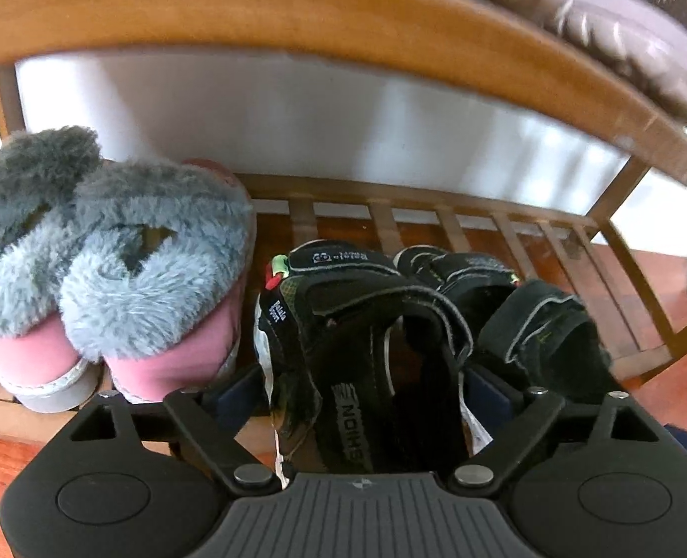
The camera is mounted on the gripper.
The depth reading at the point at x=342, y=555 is 42 mm.
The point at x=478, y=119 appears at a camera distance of 306 mm.
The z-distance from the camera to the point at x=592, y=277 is 374 mm.
